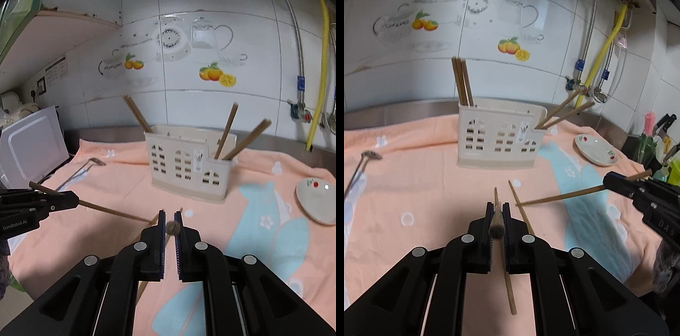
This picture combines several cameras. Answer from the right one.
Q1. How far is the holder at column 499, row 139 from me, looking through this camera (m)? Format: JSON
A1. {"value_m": 0.321}

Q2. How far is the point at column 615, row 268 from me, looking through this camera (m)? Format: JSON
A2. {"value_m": 0.221}

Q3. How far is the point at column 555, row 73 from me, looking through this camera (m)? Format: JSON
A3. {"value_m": 0.443}

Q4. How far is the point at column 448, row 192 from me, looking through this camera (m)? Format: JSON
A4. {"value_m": 0.286}

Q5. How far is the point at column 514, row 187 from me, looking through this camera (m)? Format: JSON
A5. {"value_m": 0.339}

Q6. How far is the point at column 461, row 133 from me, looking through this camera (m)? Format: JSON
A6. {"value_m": 0.299}

